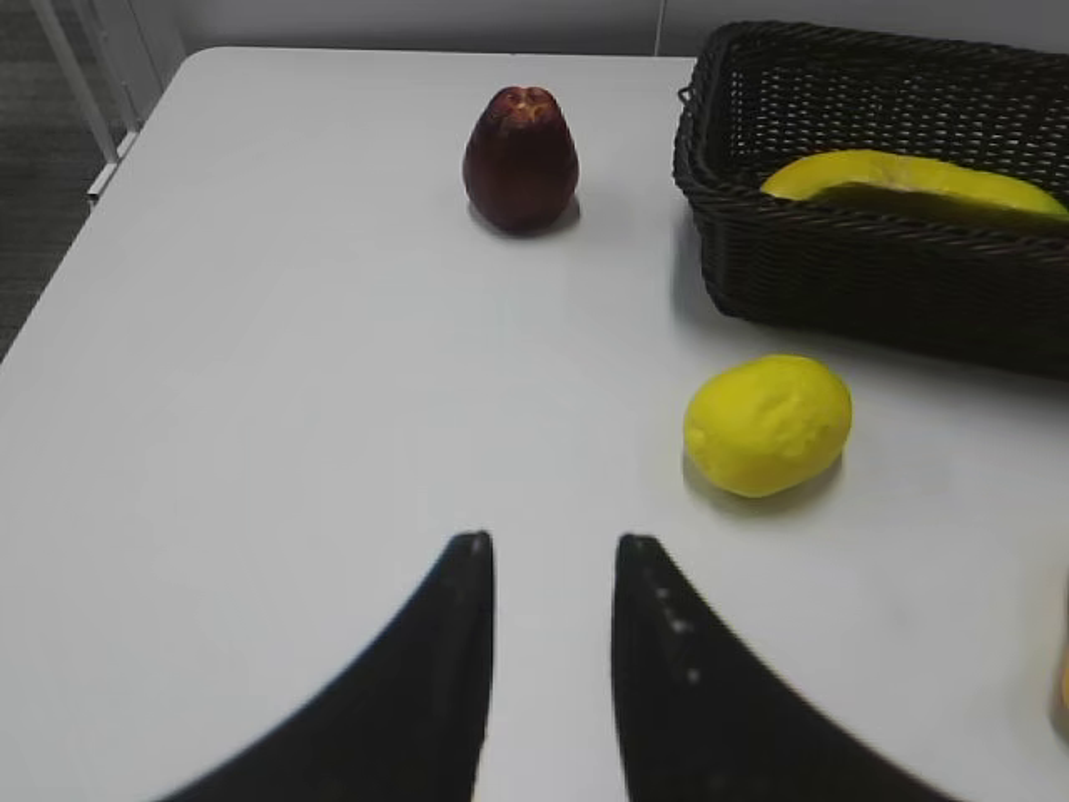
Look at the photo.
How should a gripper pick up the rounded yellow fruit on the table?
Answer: Grip gently around its sides.
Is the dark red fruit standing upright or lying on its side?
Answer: The dark red fruit is standing upright.
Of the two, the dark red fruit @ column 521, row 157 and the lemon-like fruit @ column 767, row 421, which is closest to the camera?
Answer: The lemon-like fruit
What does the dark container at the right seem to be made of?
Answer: It seems to be made of woven wicker or a wicker-like plastic.
